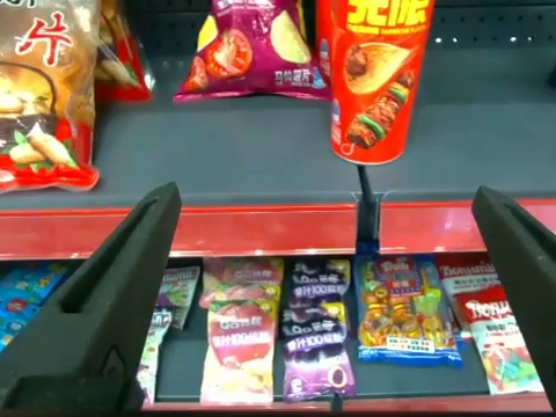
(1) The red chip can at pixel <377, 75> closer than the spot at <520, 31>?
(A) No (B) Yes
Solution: B
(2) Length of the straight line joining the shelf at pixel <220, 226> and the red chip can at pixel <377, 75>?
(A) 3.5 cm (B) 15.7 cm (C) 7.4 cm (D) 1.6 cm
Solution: B
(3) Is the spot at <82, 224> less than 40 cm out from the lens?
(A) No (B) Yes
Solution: B
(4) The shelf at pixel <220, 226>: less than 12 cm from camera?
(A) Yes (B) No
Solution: B
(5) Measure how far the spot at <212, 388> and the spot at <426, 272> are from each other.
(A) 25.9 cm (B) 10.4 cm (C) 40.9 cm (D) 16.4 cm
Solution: C
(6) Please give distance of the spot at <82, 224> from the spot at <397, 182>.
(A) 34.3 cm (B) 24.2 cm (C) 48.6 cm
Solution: B
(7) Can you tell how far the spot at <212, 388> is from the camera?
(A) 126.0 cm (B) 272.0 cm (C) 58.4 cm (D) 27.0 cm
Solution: C
